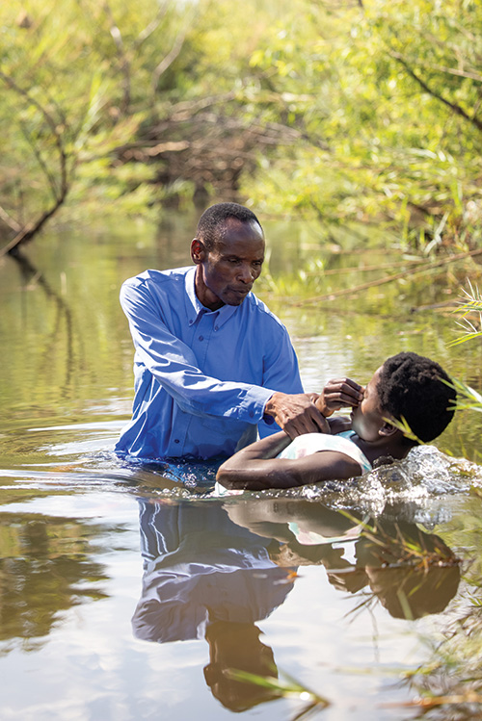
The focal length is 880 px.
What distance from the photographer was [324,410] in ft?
11.4

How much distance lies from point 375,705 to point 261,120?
1049 centimetres

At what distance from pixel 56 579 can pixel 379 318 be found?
560cm

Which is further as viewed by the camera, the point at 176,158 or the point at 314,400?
the point at 176,158

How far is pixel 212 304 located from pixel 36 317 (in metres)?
5.13

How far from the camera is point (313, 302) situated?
885 centimetres

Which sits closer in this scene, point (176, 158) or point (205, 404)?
point (205, 404)

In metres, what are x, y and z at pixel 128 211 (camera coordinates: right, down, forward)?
(-2.02, -2.68, 15.89)

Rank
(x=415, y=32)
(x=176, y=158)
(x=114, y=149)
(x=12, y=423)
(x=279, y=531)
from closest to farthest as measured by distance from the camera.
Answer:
(x=279, y=531) < (x=12, y=423) < (x=415, y=32) < (x=114, y=149) < (x=176, y=158)

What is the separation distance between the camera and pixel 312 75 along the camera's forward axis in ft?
34.4

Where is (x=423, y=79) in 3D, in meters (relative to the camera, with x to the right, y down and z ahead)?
(1.64, -2.53, 7.96)

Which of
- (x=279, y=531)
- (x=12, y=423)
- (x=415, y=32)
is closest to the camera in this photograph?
(x=279, y=531)

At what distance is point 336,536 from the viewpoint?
3.15 m

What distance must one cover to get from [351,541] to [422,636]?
2.58ft

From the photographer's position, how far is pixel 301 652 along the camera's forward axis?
7.50ft

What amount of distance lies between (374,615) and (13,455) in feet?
8.14

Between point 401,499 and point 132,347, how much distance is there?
4.10 m

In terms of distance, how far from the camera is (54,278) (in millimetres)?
11625

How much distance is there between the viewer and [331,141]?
1032cm

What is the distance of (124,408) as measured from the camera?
17.4 ft

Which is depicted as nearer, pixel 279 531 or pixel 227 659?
pixel 227 659

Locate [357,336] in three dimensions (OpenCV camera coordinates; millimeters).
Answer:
(932, -193, 7098)

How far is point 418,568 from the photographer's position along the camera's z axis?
278 cm
